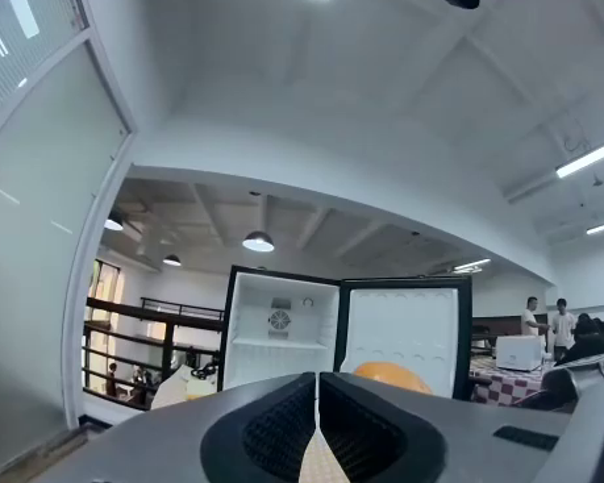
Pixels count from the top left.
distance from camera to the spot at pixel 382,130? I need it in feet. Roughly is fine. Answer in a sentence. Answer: In this image, the depth of the spot at pixel 382,130 is roughly 8ft.
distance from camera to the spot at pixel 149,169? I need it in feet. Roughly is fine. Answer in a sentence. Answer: In this image, the depth of the spot at pixel 149,169 is roughly 5ft.
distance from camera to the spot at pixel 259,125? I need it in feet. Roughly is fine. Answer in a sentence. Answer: In this image, the depth of the spot at pixel 259,125 is roughly 7ft.
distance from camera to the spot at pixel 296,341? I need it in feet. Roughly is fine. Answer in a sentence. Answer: In this image, the depth of the spot at pixel 296,341 is roughly 3ft.
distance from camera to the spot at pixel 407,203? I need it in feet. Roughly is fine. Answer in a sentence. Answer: In this image, the depth of the spot at pixel 407,203 is roughly 7ft.
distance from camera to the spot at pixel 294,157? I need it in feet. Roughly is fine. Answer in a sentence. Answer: In this image, the depth of the spot at pixel 294,157 is roughly 6ft.
